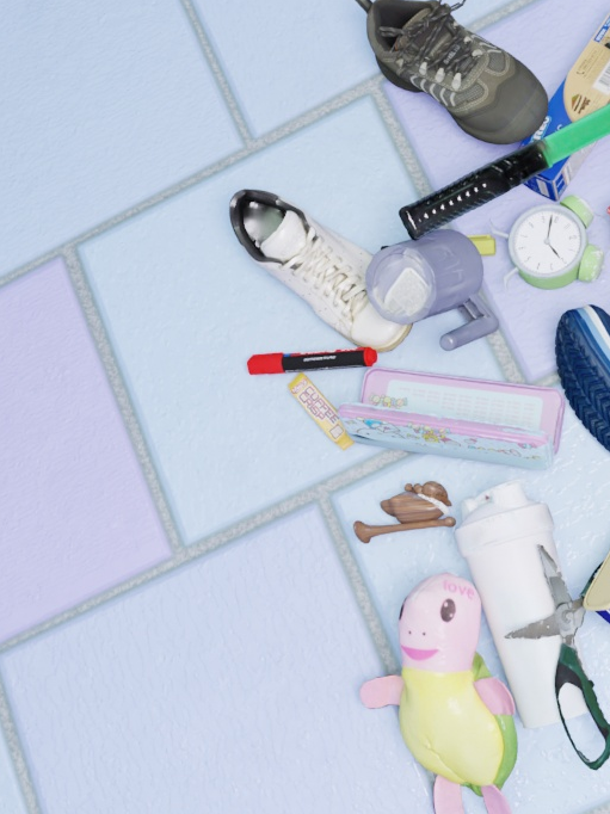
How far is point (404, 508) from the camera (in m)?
1.071
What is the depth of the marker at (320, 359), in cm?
114.6
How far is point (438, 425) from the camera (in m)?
1.032
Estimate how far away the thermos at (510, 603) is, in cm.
102.7
